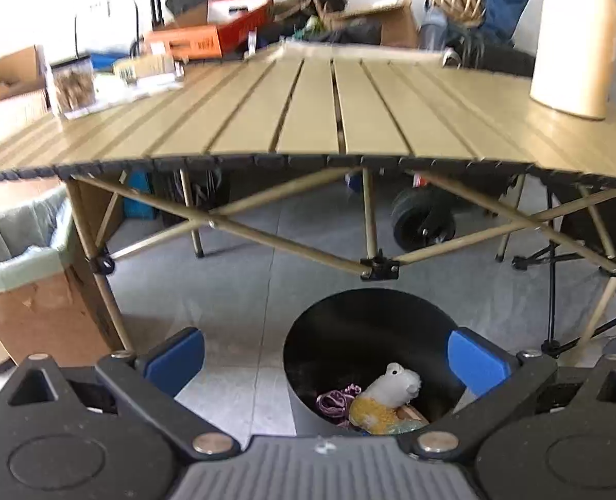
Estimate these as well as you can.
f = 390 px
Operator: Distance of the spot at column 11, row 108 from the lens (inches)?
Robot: 28.7 in
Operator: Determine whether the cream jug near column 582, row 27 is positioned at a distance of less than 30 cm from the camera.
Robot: nope
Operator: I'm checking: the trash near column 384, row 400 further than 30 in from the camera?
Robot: nope
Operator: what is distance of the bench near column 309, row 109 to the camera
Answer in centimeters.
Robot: 43.0 cm
